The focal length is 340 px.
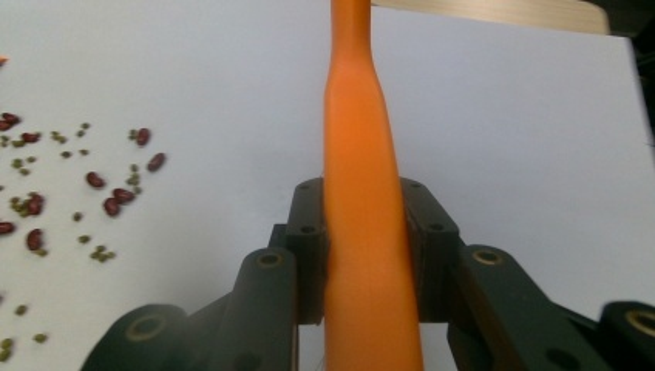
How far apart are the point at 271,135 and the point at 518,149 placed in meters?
0.17

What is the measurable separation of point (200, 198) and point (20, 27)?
0.32 meters

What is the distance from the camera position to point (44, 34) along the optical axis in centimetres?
34.3

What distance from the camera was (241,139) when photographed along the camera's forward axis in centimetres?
24.8

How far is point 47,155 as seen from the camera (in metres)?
0.25

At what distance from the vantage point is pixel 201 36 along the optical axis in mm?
325

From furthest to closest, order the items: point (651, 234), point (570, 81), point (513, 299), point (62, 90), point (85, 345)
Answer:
point (62, 90)
point (570, 81)
point (651, 234)
point (85, 345)
point (513, 299)

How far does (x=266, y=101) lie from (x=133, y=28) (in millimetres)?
188

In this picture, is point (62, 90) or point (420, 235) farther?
point (62, 90)

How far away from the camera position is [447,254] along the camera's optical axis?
0.07m

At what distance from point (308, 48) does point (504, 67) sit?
169 mm

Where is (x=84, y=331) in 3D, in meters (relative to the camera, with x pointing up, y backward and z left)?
(-0.078, -0.177, 0.129)

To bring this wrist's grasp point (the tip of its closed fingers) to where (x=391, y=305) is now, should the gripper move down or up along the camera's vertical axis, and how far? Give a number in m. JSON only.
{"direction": "down", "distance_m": 0.019}

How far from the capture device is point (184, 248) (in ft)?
0.66

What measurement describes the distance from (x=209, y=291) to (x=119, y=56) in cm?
25.7

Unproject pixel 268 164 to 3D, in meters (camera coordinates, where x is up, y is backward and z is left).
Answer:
(0.014, -0.234, 0.041)

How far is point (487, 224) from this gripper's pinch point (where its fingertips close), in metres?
0.13

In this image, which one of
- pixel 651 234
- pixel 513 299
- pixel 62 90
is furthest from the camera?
pixel 62 90

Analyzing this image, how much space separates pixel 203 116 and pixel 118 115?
7.2 centimetres

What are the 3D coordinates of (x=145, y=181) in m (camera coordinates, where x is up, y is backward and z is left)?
(0.002, -0.230, 0.125)

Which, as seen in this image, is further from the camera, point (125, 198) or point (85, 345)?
point (125, 198)

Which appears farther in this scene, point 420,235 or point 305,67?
point 305,67

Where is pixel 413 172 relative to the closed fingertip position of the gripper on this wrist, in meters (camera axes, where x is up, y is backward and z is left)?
(0.015, -0.113, -0.049)

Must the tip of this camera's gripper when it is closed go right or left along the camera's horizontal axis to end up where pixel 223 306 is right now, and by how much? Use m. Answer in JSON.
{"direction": "left", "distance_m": 0.030}

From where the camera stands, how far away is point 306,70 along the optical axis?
0.29 metres

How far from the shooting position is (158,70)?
0.30 metres

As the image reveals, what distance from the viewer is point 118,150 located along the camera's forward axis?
24.8 centimetres
